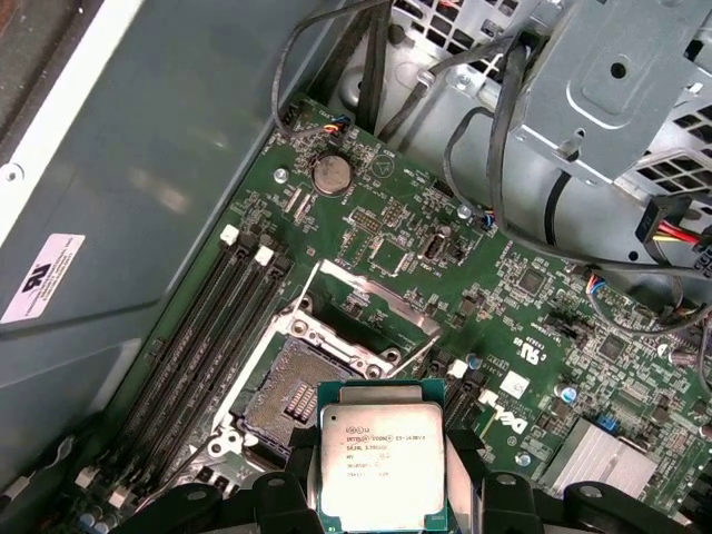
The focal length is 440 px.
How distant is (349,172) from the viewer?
0.23 meters

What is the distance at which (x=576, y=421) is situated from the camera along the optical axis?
0.794 feet

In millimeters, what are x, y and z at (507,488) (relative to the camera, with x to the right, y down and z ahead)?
(35, 51, 102)

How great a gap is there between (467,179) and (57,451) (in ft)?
0.86

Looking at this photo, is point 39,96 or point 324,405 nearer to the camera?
point 39,96

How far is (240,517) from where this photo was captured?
9.9cm

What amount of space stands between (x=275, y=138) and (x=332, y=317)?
10.2 cm

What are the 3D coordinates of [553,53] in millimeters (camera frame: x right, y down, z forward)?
(70, -78, 155)

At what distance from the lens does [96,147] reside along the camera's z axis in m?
0.12

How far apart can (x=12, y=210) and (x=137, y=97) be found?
0.05 meters

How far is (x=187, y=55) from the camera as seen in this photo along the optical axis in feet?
0.43

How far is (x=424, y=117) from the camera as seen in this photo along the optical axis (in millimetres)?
252

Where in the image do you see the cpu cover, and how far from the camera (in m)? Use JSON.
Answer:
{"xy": [373, 302], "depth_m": 0.240}

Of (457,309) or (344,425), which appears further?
(457,309)

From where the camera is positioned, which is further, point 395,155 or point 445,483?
point 395,155

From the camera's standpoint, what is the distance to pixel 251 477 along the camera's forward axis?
241mm

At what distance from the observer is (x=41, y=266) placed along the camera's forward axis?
125mm

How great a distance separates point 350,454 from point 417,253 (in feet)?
0.41
